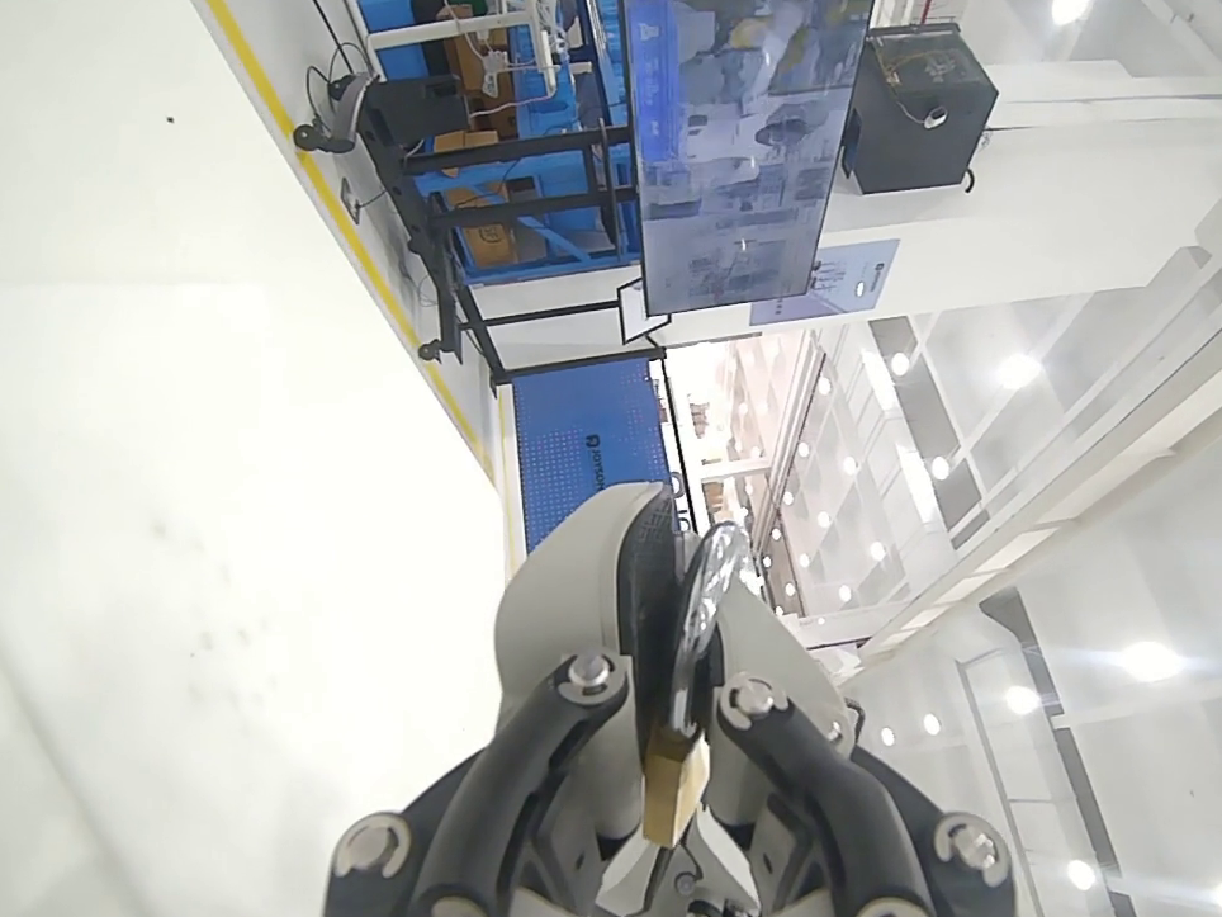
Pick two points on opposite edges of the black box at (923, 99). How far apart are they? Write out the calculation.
Physical size ~ 81.1 cm
Edge pixels: (902, 192), (942, 23)
Size in the image = sqrt((942 - 902)**2 + (192 - 23)**2) = 174 px
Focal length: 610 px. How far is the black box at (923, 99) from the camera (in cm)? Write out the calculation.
Distance = focal length * physical size / size in the image = 610 * 81.1 / 174 = 284.3 cm
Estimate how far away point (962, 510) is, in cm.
521.5
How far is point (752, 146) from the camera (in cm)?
226.6
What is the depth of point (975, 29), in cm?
381.1
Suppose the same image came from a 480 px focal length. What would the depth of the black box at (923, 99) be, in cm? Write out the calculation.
Distance = focal length * physical size / size in the image = 480 * 81.1 / 174 = 223.7 cm
